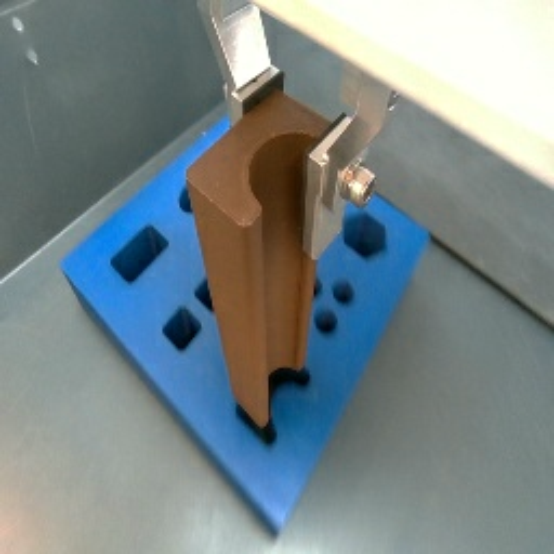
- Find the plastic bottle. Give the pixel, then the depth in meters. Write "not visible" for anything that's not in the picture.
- not visible
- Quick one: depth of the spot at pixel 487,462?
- 0.269 m
